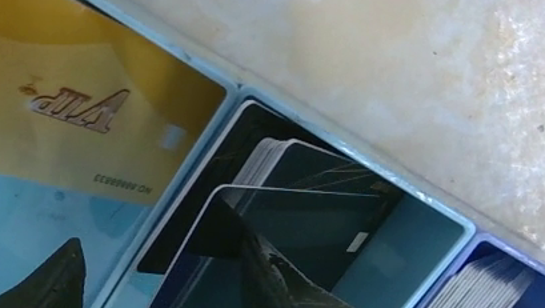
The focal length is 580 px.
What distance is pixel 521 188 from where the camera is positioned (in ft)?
0.794

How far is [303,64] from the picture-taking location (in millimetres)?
225

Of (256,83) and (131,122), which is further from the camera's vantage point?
(256,83)

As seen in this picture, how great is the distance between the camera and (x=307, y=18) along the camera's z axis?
0.727ft

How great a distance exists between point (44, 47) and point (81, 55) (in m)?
0.011

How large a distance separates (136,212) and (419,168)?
11.3 centimetres

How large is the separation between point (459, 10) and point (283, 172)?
112 mm

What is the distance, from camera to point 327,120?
230mm

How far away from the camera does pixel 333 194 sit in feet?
0.565

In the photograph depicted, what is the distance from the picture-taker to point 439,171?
238 mm

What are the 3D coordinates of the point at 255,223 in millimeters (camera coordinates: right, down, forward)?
(-5, 18, 155)

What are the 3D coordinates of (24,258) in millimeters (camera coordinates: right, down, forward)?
(-106, 45, 233)

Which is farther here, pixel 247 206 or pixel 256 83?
pixel 256 83

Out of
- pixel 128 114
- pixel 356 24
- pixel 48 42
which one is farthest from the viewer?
pixel 356 24

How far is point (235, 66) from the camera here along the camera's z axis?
0.223 meters

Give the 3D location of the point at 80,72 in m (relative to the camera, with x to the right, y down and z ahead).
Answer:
(-0.055, -0.023, 0.158)

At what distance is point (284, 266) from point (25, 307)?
55 mm

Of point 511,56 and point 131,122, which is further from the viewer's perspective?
point 511,56

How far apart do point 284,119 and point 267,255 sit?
0.123 feet

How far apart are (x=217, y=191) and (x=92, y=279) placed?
12.4 centimetres

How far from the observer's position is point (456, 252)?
0.529 ft

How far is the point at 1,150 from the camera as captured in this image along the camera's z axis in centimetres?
15.6

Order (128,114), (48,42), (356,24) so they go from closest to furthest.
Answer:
(48,42) → (128,114) → (356,24)
